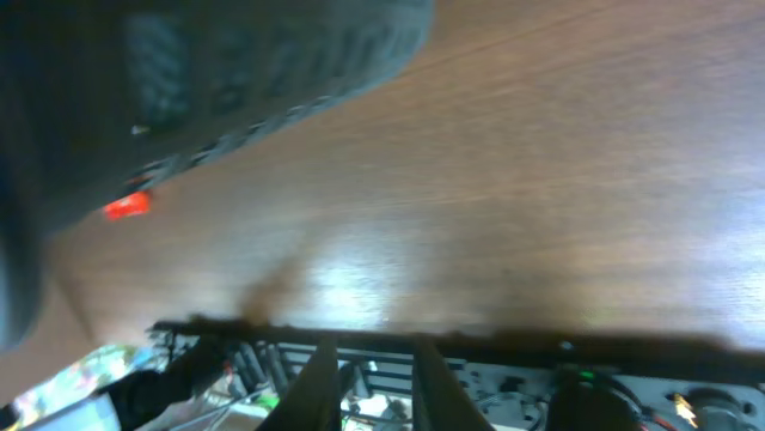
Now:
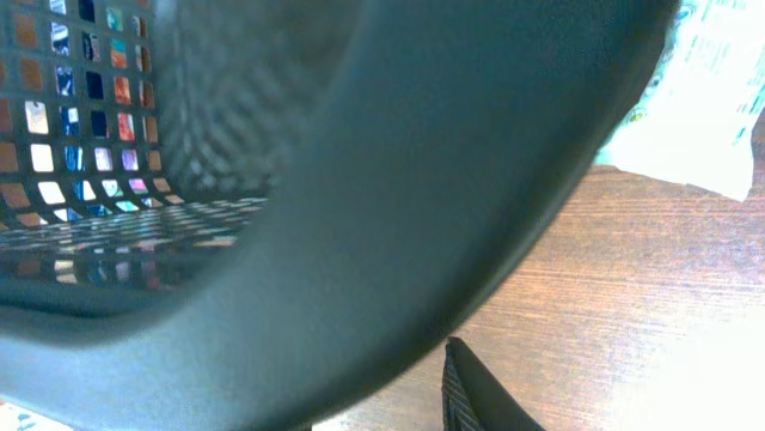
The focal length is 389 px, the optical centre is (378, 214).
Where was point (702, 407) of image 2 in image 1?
[695, 126]
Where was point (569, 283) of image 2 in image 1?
[536, 40]
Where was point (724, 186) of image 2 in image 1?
out of view
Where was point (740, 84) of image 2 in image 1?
out of view
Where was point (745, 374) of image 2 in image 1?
[739, 70]
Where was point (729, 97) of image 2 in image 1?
out of view
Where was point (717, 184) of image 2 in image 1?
out of view
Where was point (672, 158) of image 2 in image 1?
out of view
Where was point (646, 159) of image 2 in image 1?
out of view
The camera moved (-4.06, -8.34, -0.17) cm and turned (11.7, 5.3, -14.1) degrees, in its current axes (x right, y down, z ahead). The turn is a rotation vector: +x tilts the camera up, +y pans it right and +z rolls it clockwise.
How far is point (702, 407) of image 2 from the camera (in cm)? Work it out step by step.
Match in image 1: (695, 126)
Lens distortion: small
Without the rotation = (695, 126) rotated by (-11.7, -5.3, 14.1) degrees = (640, 279)
Disparity in y = 279 - 407 = -128 px
Pixels from centre = 279 - 214 = 65 px
Depth = (focal length * move down - pixels from centre * move ahead) / disparity = (389 * (-8.34) - 65 * (-0.17)) / (-128) = (-3244.26 - (-11.05)) / (-128) = -3233.21 / (-128) = 25.3 cm
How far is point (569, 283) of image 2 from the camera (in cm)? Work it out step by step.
Match in image 1: (536, 40)
Lens distortion: small
Without the rotation = (536, 40) rotated by (-11.7, -5.3, 14.1) degrees = (513, 167)
Disparity in y = 167 - 283 = -116 px
Pixels from centre = 167 - 214 = -47 px
Depth = (focal length * move down - pixels from centre * move ahead) / disparity = (389 * (-8.34) - (-47) * (-0.17)) / (-116) = (-3244.26 - 7.99) / (-116) = -3252.25 / (-116) = 28.0 cm
